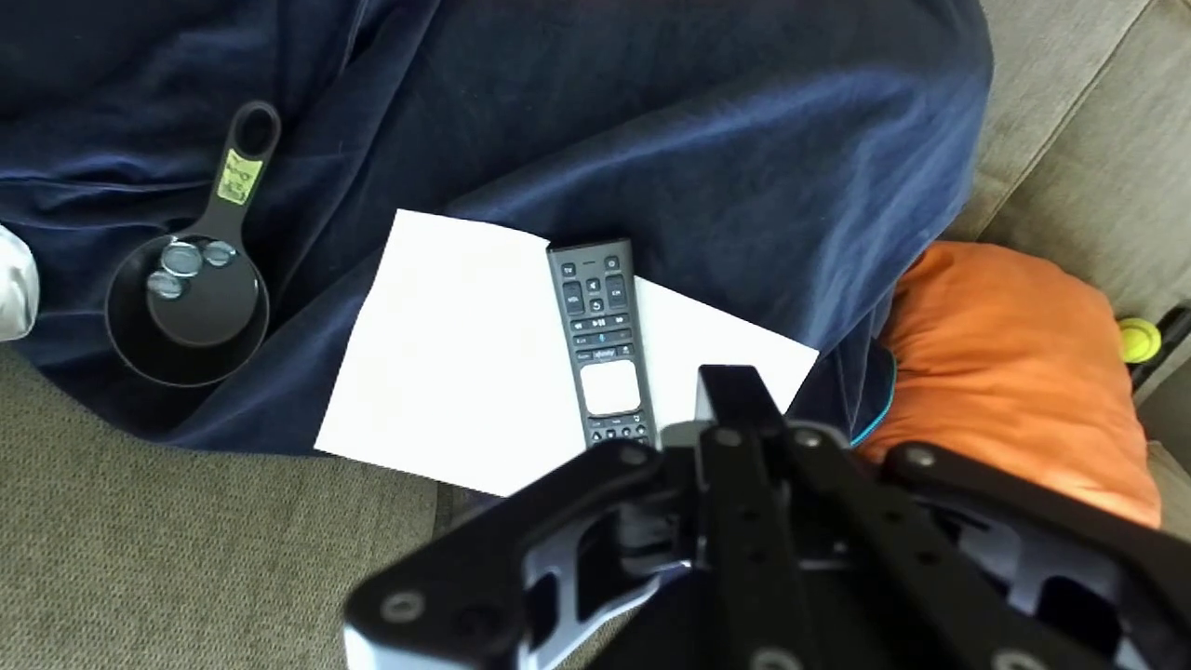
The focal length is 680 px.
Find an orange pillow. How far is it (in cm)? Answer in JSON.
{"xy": [1002, 336], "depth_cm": 70.7}
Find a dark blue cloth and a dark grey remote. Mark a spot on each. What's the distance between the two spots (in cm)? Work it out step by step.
Dark blue cloth: pixel (742, 131), depth ~ 41.7 cm
Dark grey remote: pixel (589, 266), depth ~ 41.0 cm
Gap in the image plane ~ 12.5 cm
Depth gap = 41.7 - 41.0 = 0.7 cm
Total distance = sqrt(gap in the image plane**2 + depth gap**2) = sqrt(12.5**2 + 0.7**2) = 12.5 cm
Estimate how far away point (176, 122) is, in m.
0.370
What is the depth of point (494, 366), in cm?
43.6
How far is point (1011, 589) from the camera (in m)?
0.105
